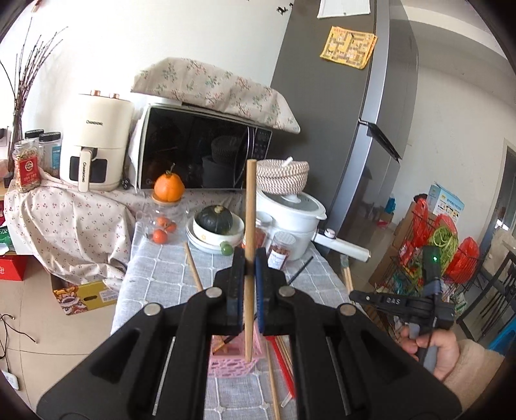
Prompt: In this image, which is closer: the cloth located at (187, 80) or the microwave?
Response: The cloth

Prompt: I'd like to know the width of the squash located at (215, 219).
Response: 100 mm

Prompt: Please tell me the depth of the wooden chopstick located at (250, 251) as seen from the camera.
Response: 117 mm

